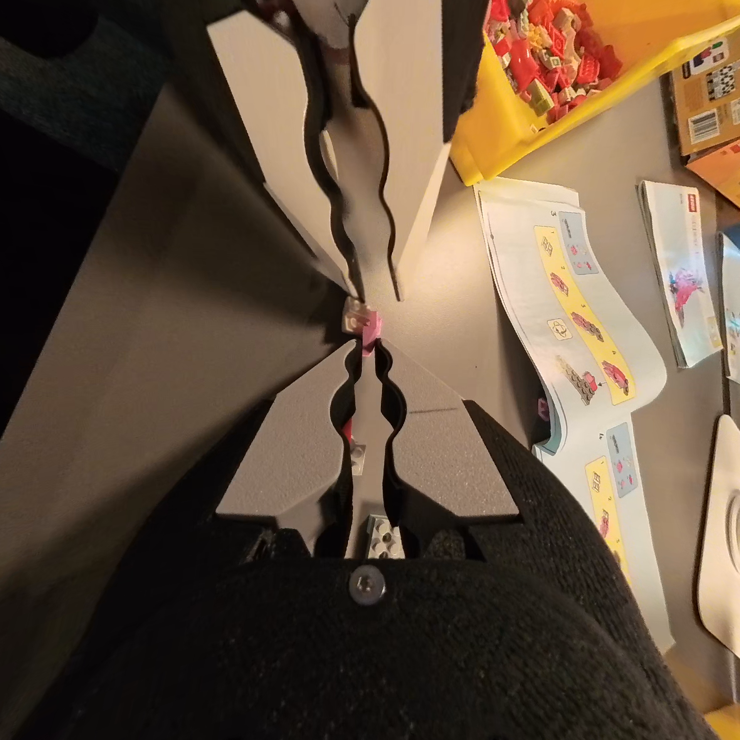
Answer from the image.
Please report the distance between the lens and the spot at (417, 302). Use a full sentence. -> The distance from the camera to the spot at (417, 302) comes out to 0.176 m.
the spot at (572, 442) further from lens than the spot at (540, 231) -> No.
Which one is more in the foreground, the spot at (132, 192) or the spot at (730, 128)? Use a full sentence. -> Measured from the camera, the closer of the spot at (132, 192) and the spot at (730, 128) is the spot at (132, 192).
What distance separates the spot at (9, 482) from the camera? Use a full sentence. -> From the viewpoint of this photo, the spot at (9, 482) is 0.096 m away.
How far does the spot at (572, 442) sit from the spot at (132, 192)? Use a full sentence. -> The segment joining the spot at (132, 192) and the spot at (572, 442) has a length of 0.257 m.
